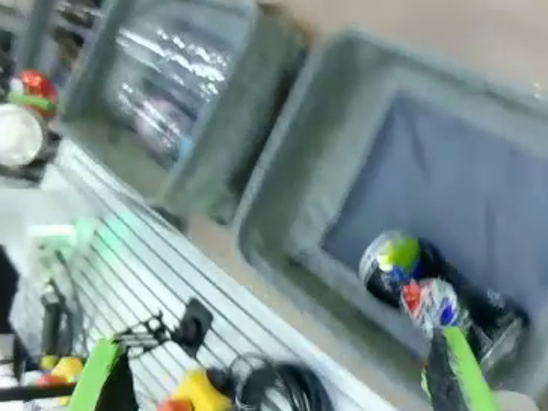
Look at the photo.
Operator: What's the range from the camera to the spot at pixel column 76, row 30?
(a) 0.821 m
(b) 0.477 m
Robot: (a) 0.821 m
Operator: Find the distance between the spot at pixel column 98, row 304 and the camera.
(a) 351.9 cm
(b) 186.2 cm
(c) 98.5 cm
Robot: (c) 98.5 cm
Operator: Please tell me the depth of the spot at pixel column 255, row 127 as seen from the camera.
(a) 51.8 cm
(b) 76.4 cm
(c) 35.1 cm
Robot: (a) 51.8 cm
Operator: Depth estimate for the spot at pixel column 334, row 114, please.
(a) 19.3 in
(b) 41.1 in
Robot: (a) 19.3 in
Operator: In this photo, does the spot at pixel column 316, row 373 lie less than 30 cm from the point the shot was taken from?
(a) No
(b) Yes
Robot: (a) No
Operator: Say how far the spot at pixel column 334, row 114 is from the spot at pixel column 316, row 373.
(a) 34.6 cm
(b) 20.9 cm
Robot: (a) 34.6 cm
